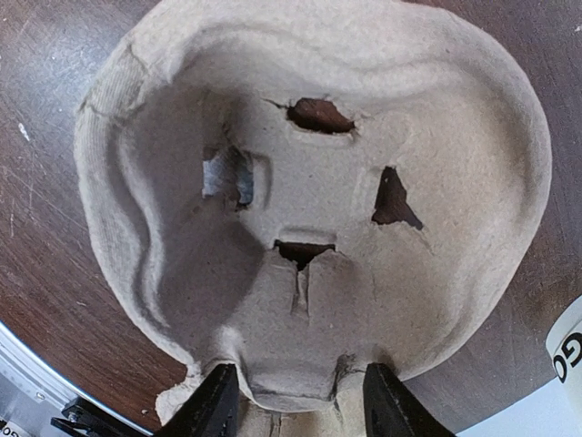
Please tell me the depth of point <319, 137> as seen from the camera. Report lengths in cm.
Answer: 9.1cm or so.
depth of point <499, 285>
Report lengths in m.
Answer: Close to 0.065m.
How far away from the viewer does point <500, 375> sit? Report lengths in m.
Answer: It's about 0.161m away.
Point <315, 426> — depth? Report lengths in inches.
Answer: Roughly 5.9in from the viewpoint.
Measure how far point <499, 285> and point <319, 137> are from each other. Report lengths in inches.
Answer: Straight line: 2.6in.
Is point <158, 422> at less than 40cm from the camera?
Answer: Yes.
